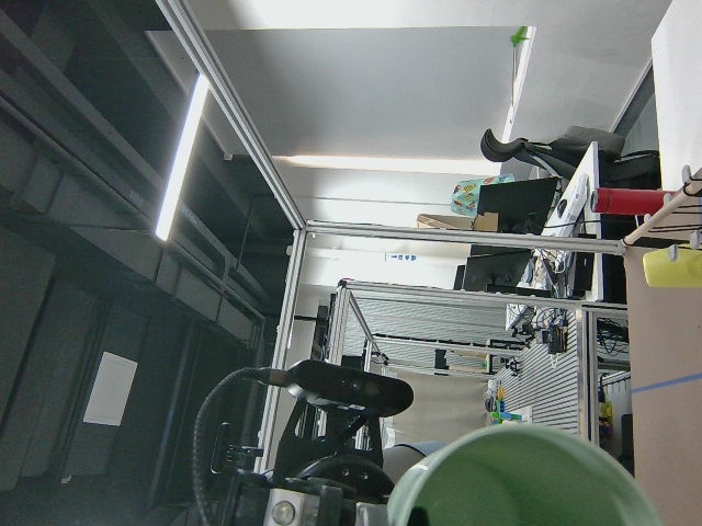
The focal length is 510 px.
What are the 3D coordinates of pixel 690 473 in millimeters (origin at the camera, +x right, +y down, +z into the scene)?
(646, 406, 957)

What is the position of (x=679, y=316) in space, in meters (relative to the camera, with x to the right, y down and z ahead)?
(0.683, 0.115, 1.050)

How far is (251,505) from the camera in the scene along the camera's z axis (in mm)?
288

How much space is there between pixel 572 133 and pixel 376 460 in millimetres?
2426

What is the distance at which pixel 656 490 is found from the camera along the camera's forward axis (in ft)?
3.570

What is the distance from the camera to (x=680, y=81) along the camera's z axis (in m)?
1.323

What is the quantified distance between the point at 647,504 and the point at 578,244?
1.247 meters

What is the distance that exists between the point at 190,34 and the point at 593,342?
1.607 m

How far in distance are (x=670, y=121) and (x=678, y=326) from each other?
0.635 m

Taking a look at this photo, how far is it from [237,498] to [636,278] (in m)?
1.258

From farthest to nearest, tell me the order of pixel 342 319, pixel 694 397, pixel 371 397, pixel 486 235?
pixel 342 319 → pixel 486 235 → pixel 694 397 → pixel 371 397

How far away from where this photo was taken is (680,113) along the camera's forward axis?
1311 mm

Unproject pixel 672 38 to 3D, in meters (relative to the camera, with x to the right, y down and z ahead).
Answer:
(0.886, -0.613, 1.386)

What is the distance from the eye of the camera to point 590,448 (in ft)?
0.709

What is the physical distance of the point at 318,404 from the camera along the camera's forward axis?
0.373m

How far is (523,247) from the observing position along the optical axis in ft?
4.591

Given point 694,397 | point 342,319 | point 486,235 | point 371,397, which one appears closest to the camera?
point 371,397

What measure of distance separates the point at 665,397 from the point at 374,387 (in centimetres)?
99.7

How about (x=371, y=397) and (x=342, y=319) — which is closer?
(x=371, y=397)

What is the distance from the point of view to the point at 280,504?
0.276 m

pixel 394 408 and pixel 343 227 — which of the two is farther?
pixel 343 227

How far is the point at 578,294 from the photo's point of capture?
194.8 centimetres

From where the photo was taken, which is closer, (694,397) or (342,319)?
(694,397)
